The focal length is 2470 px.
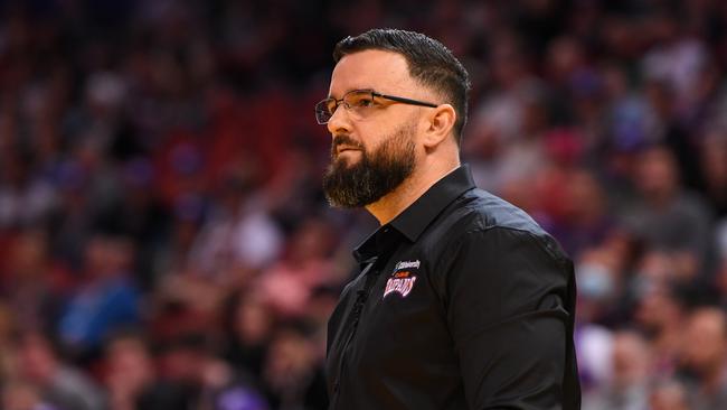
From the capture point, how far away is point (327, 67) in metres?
22.5

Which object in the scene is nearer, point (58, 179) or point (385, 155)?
point (385, 155)

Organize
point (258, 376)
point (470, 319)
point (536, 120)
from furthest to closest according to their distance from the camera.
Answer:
point (536, 120)
point (258, 376)
point (470, 319)

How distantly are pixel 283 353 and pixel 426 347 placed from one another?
30.8ft

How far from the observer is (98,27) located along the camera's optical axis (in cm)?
2694

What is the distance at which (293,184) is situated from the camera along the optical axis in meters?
18.7

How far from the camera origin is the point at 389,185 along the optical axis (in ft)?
15.5

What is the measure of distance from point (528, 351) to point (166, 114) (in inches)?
759

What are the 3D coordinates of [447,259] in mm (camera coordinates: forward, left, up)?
(4293, -147, -94)

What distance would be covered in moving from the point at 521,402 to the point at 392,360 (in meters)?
0.41

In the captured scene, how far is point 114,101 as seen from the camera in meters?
23.5

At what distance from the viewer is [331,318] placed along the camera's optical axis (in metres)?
5.28

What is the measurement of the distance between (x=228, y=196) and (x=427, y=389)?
15.2 m

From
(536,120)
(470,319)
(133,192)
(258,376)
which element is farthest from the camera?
(133,192)

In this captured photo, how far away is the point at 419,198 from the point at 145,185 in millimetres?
16215

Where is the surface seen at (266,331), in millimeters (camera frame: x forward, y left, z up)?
(14602, 572, -744)

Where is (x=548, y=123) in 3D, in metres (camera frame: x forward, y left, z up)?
(17.28, -1.29, 0.57)

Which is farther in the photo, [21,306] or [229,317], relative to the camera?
[21,306]

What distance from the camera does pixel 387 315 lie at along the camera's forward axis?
439 cm

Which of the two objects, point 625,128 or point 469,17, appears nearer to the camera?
point 625,128

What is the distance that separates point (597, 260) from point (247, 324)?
240cm

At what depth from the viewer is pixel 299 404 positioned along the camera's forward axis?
1341 cm

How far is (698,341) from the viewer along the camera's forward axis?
1088cm
